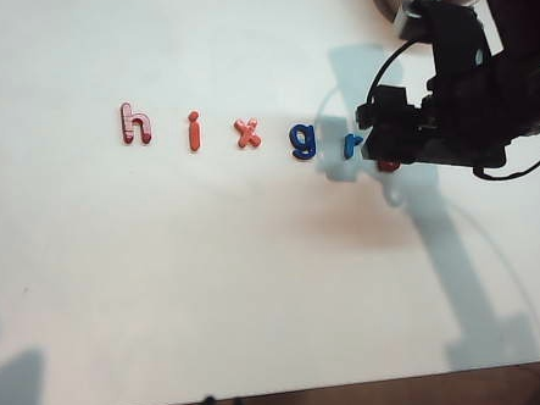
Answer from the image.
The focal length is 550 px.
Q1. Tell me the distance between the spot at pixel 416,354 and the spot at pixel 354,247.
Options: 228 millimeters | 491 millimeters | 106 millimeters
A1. 106 millimeters

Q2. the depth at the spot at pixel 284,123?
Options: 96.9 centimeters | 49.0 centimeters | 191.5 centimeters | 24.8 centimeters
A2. 49.0 centimeters

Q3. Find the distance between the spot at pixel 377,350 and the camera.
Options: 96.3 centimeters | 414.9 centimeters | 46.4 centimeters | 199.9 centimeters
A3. 46.4 centimeters

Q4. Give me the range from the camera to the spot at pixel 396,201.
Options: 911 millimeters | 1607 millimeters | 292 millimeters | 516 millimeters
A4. 516 millimeters

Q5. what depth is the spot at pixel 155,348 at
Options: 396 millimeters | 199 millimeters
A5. 396 millimeters

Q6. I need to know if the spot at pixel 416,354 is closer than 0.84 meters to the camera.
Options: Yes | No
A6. Yes

